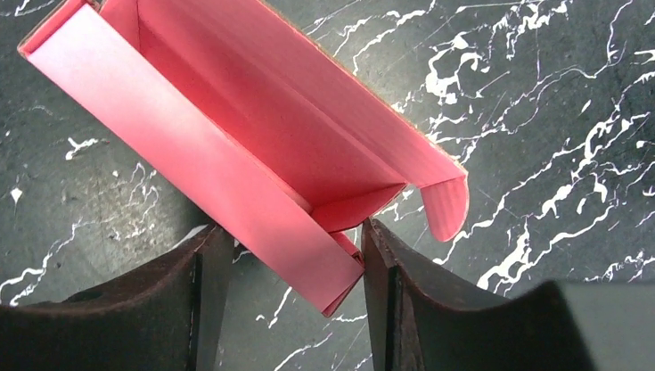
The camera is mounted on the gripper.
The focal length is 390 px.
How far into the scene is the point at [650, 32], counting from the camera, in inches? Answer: I'd say 10.9 in.
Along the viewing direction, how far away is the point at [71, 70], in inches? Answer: 4.1 in from the camera.
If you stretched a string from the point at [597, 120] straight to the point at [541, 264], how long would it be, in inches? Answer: They're about 4.2 in apart.
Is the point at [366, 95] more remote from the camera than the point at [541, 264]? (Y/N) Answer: N
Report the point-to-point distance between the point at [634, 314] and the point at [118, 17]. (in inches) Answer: The distance is about 5.7 in.
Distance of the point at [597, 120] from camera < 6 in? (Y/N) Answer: N
